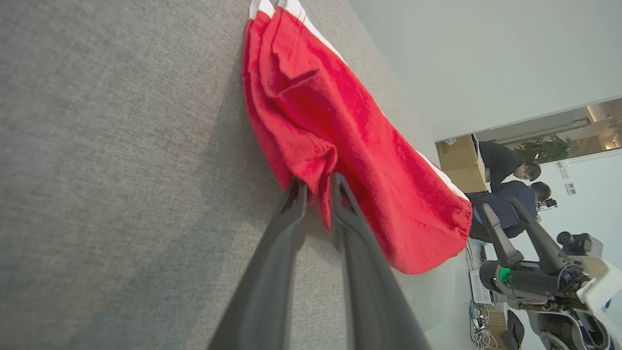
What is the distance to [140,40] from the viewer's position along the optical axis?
0.328ft

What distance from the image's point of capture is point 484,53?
27.13 inches

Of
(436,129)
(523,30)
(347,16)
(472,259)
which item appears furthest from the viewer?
(472,259)

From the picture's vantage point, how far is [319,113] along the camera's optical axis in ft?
0.414

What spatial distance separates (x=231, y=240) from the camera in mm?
121

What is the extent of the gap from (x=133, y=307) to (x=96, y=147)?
63mm

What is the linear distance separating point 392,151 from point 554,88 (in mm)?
963

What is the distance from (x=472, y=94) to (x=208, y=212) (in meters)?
1.010

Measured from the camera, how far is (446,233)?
23.7 cm

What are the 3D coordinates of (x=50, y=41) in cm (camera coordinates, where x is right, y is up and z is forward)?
(-9.0, 4.4, 7.7)

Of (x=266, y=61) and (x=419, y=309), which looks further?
(x=419, y=309)

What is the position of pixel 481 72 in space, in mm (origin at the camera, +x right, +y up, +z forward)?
(568, 310, 753)

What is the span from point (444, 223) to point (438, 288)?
22.0 centimetres

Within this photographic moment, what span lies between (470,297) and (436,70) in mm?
1908

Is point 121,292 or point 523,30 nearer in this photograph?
point 121,292

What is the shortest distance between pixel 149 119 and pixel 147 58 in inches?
1.09

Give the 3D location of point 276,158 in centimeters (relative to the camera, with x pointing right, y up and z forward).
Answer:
(-1.6, 0.5, 12.2)

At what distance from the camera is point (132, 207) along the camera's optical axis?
91 mm

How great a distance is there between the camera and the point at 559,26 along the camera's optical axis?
1.916 ft

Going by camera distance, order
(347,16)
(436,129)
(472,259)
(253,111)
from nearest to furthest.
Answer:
(253,111) < (347,16) < (436,129) < (472,259)

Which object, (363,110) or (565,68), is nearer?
(363,110)

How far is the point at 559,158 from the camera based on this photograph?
9.362 feet

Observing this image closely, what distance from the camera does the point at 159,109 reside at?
103 mm
